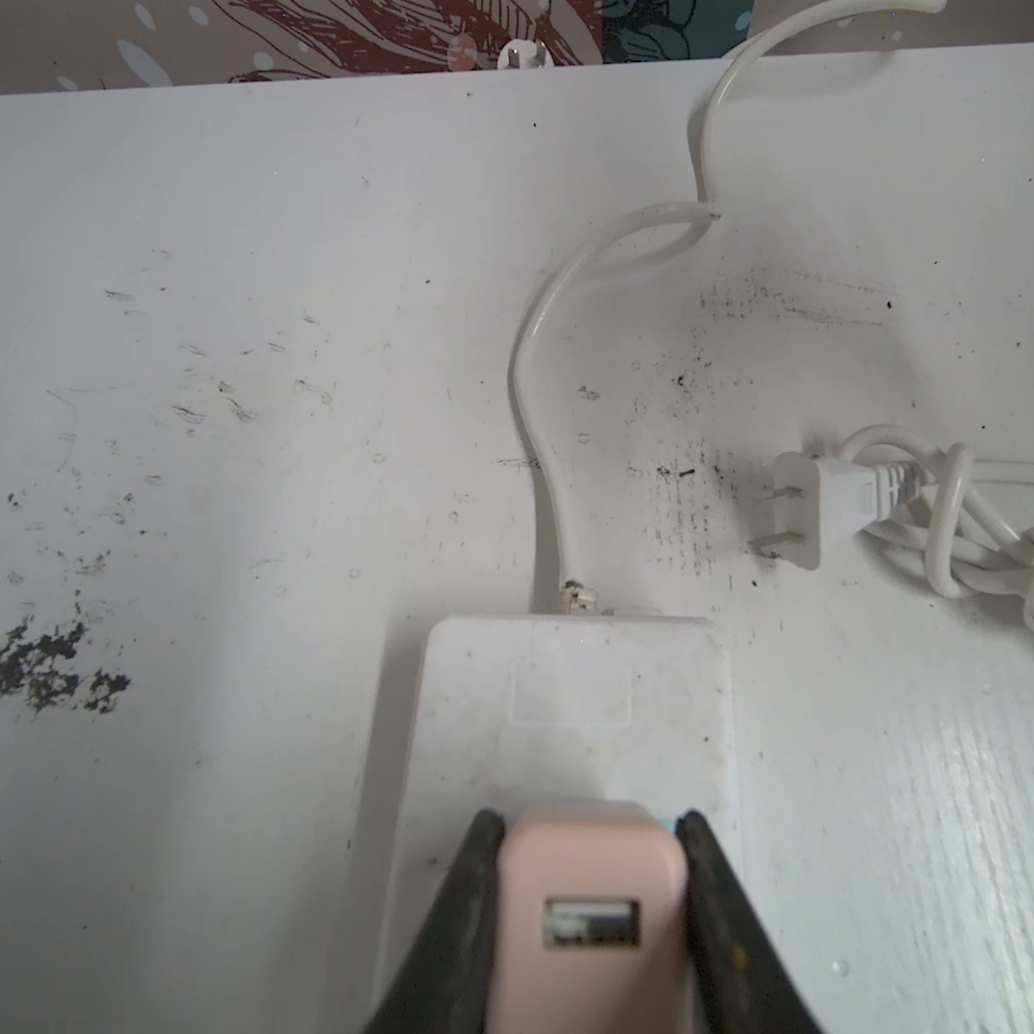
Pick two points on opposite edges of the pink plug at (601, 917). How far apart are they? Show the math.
Real span ~ 2.4 cm
Opposite edges: (498, 917), (684, 917)
Span in the image = 684 - 498 = 186 px
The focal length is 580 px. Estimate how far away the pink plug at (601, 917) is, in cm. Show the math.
Depth = focal length * real span / span in the image = 580 * 2.4 / 186 = 7.5 cm
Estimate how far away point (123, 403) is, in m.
0.219
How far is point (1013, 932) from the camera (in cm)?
14.3
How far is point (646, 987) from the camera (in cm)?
7.3
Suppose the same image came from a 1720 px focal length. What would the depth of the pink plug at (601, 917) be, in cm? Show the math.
Depth = focal length * real span / span in the image = 1720 * 2.4 / 186 = 22.2 cm
